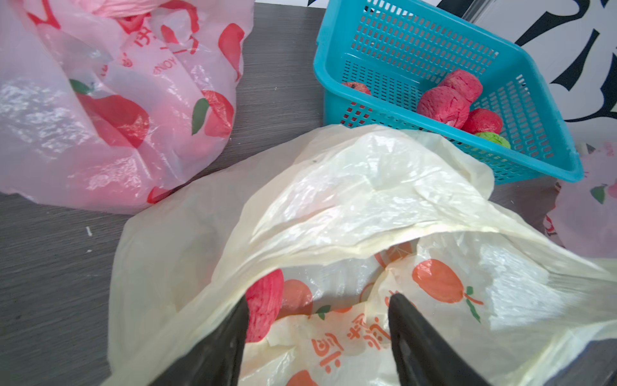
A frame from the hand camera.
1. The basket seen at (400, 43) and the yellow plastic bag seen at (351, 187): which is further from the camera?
basket
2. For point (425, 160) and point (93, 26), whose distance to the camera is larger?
point (93, 26)
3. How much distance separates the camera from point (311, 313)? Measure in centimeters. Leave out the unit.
21.1
